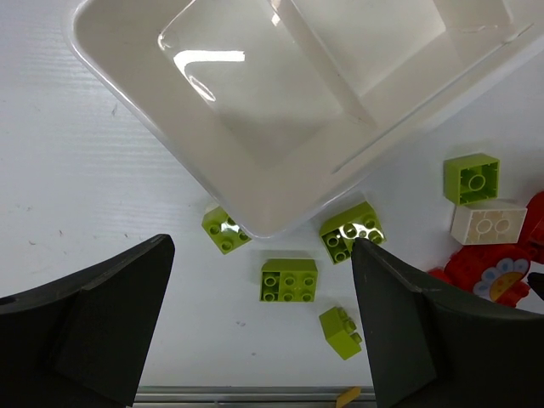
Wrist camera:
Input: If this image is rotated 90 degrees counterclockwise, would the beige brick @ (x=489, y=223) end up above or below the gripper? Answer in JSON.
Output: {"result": "above"}
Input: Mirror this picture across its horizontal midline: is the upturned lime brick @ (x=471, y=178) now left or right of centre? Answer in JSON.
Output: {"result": "right"}
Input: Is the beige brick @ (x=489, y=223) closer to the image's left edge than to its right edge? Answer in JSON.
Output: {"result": "no"}
